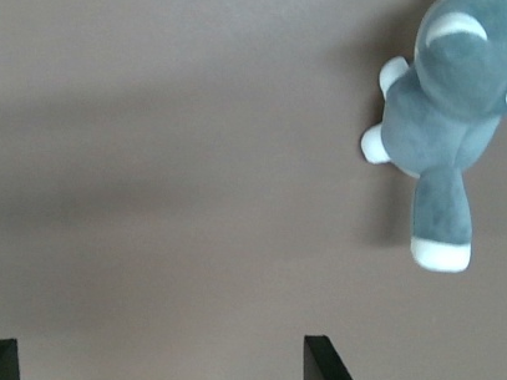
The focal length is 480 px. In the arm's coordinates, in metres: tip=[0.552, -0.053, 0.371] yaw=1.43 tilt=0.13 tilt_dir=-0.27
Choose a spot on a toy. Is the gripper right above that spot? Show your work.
Toy: at (498, 41)
Spot straight below the gripper: (185, 139)
Gap right in the image ≈ 0.238 m
Gap up in the image ≈ 0.098 m
Image right, in the arm's axes = (cos(yaw), sin(yaw)) = (cos(1.43), sin(1.43)) = (0.140, 0.990)
Image up, in the arm's axes = (-sin(yaw), cos(yaw)) = (-0.990, 0.140)
Move = gap right * image right + gap up * image up = 0.238 * (0.140, 0.990) + 0.098 * (-0.990, 0.140) = (-0.064, 0.249) m
Target = tip + move = (0.552, -0.053) + (-0.064, 0.249) = (0.488, 0.196) m
Distance to move = sqrt((-0.064)^2 + 0.249^2) = 0.257 m
Lined up (within 0.02 m)? 0.257 >= 0.02, so no
